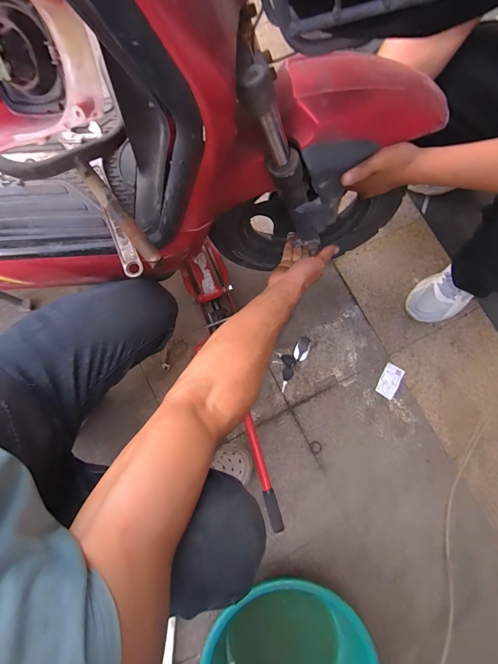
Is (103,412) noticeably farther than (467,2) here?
Yes

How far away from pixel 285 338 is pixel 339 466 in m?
0.346

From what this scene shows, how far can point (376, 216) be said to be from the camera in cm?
65.3

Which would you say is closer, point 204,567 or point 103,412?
point 204,567

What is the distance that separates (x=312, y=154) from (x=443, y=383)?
701 mm

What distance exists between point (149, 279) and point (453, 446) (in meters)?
0.823

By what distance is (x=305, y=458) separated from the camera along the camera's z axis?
791 millimetres

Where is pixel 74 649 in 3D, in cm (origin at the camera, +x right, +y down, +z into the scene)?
(-9.3, 17.0, 16.7)

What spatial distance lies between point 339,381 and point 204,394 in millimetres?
526

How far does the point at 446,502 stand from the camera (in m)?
0.733

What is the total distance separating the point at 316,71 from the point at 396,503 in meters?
0.868

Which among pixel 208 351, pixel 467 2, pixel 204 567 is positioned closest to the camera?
pixel 467 2

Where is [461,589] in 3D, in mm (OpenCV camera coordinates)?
(502, 610, 737)

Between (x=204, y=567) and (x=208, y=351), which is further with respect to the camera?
(x=208, y=351)

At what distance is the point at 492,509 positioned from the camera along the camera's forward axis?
2.542 feet

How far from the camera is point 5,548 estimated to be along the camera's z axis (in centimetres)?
19.7

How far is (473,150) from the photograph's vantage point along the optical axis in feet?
1.335

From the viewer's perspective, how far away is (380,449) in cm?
77.8

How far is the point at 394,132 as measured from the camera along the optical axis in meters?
0.422

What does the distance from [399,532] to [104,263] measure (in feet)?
2.856

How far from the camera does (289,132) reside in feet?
1.330

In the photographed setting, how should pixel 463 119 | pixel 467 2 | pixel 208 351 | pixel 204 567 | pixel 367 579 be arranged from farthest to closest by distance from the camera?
pixel 367 579 > pixel 463 119 > pixel 208 351 > pixel 204 567 > pixel 467 2

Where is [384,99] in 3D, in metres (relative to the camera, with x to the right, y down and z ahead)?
(0.173, -0.296, 0.397)
